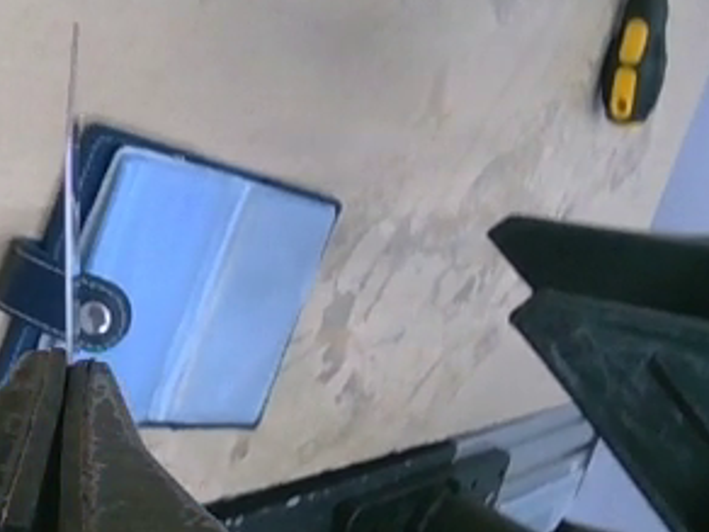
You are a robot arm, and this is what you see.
The spot at (x=40, y=239) and the spot at (x=467, y=134) differ in depth, and the closer of them is the spot at (x=40, y=239).
From the lens, the spot at (x=511, y=202) is about 60.1cm away.
The image puts the spot at (x=120, y=64) at a depth of 31.3cm.
Between the spot at (x=387, y=195) and the spot at (x=693, y=261), the object deeper in the scene is the spot at (x=387, y=195).
The camera is separated from the spot at (x=302, y=317) by 46.4cm.
The real-world distance between the spot at (x=40, y=239) and the spot at (x=511, y=202) is approximately 34.1cm.
